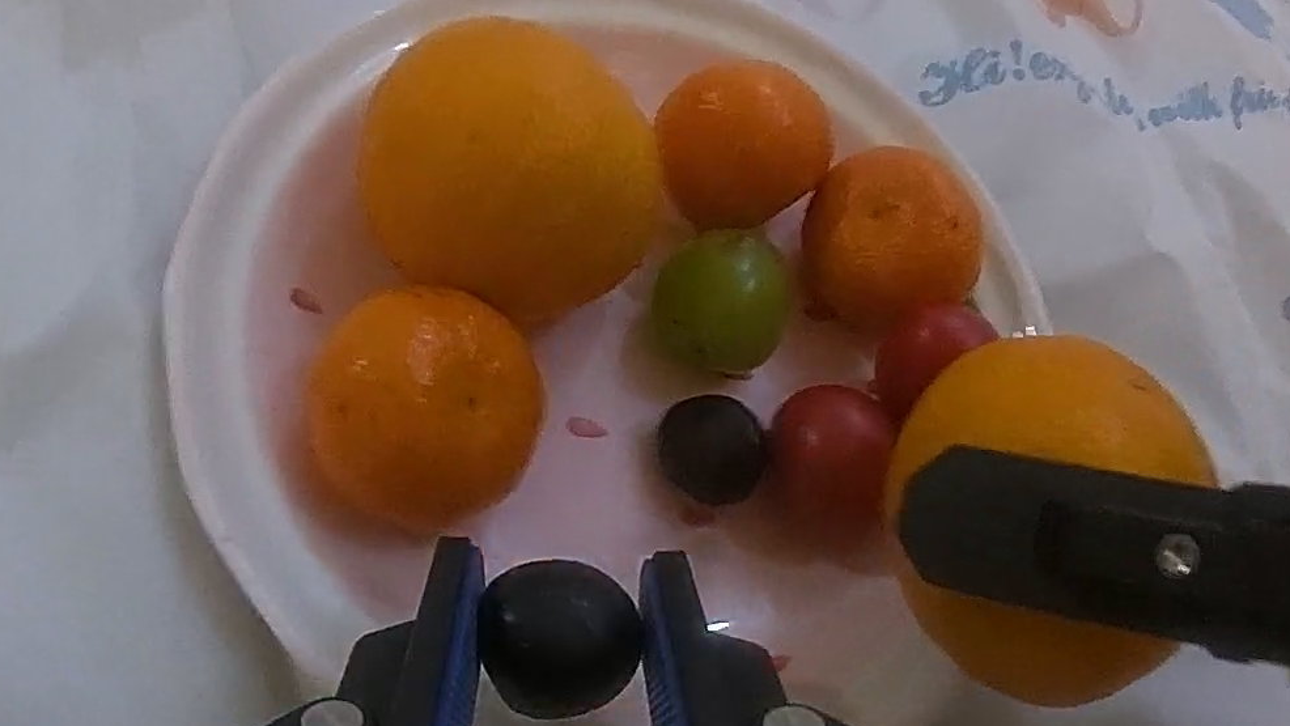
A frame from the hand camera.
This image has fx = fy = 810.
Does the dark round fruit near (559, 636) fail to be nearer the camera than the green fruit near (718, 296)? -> no
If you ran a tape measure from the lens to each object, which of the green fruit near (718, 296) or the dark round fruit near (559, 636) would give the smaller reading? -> the dark round fruit
